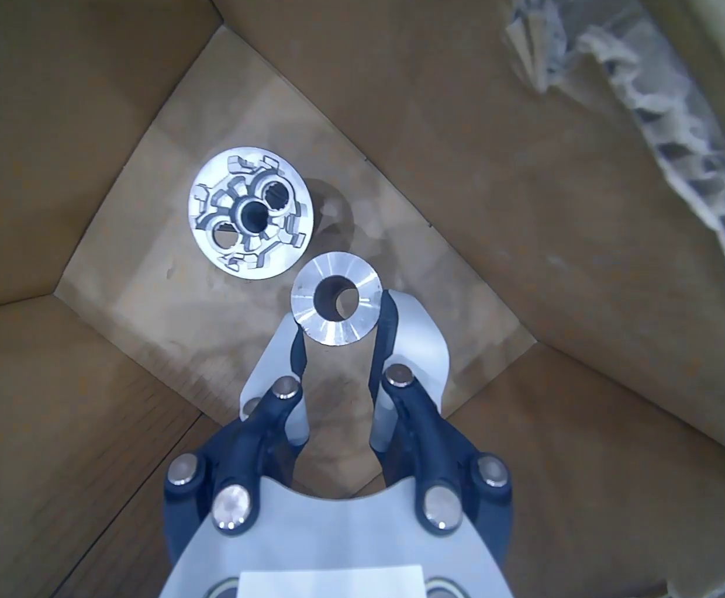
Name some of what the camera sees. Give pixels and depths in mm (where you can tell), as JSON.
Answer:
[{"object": "smooth metal ring", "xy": [336, 306]}, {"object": "slotted metal disc", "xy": [248, 225], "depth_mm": 130}, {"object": "box floor", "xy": [428, 298]}]

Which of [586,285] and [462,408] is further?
[462,408]

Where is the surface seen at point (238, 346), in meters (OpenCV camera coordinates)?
(-0.093, 0.037, 0.205)

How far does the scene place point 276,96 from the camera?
0.166 meters

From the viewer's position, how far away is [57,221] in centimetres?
15.3

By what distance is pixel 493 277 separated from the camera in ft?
0.564

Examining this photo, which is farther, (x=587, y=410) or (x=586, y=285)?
(x=587, y=410)

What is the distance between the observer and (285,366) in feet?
0.315

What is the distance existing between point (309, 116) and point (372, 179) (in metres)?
0.054

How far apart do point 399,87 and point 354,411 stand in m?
0.206

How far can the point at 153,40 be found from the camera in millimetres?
124

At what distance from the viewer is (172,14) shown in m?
0.121

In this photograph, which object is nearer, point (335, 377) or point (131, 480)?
point (131, 480)

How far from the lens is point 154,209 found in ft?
0.588

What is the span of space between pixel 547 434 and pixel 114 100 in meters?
0.293

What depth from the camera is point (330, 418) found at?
0.725ft

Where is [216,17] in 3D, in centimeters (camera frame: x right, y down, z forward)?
(-8.1, -15.8, 14.3)

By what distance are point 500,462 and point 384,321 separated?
0.189 ft
